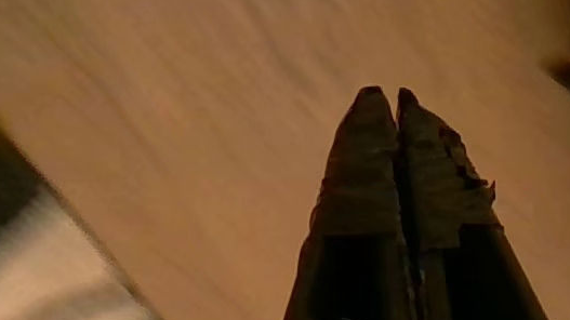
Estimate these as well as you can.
A string stretched from the spot at pixel 184,70 to the spot at pixel 176,151 would measure 7.5 centimetres.
The distance from the camera to the spot at pixel 558,134 is 68.5 centimetres.
From the viewpoint of this photo, the spot at pixel 184,70 is 57.9 centimetres away.
